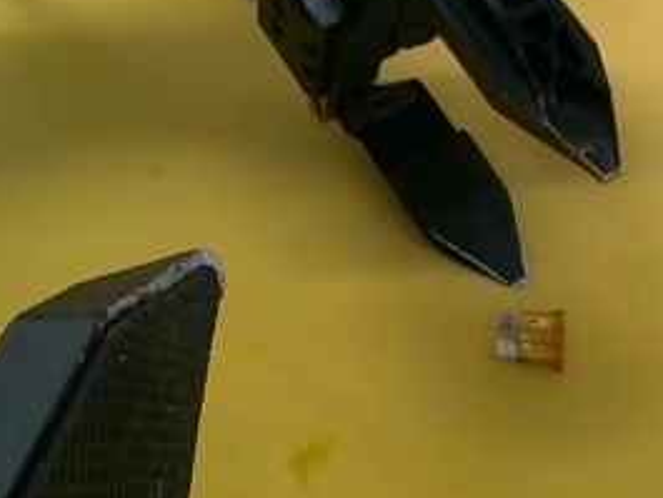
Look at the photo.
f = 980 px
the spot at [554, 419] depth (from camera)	243 mm
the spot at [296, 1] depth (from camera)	236 mm
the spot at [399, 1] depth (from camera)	237 mm
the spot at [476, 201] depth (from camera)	277 mm
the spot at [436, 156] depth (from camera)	283 mm
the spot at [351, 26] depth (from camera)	238 mm
